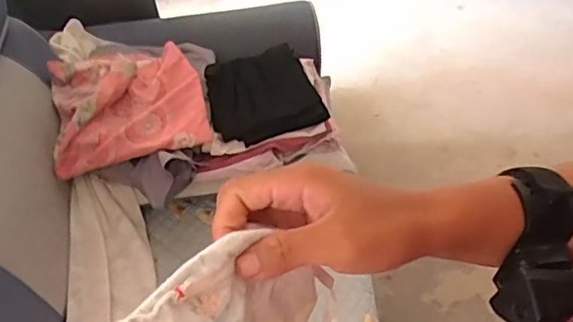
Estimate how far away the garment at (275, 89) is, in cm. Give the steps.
Endpoints: (211, 122), (316, 90)
Actual size ≈ 23.5 cm
Size in the image = √((316 - 211)² + (122 - 90)²) = 110 px
Focal length ≈ 540 px
Distance = focal length × actual size / size in the image = 540 × 23.5 / 110 = 115.4 cm
